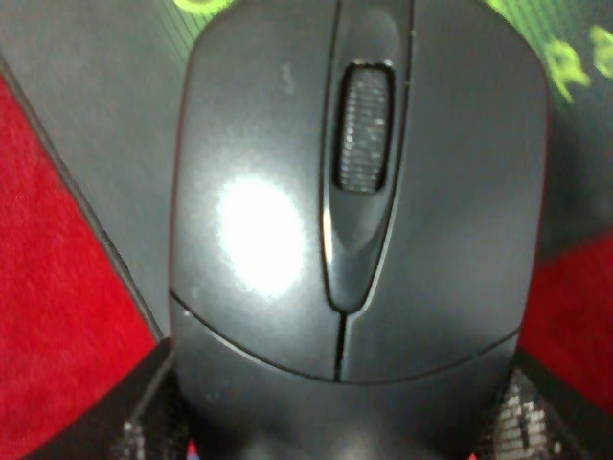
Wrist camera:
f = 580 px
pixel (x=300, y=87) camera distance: 0.086 m
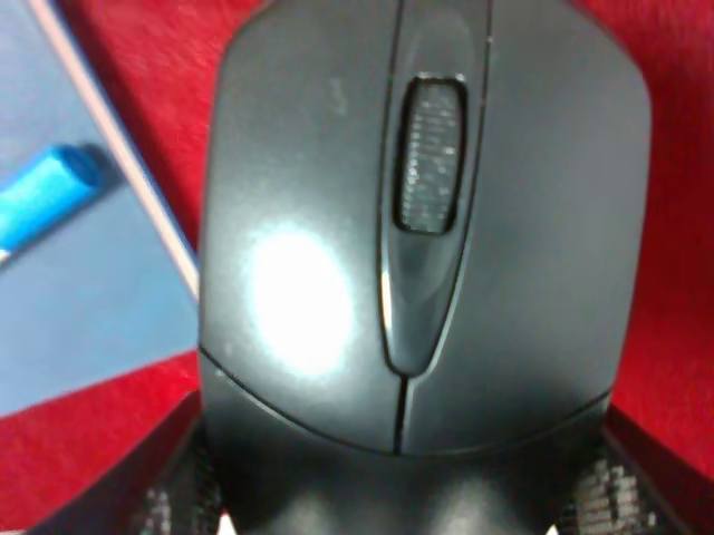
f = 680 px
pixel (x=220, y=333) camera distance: 0.094 m
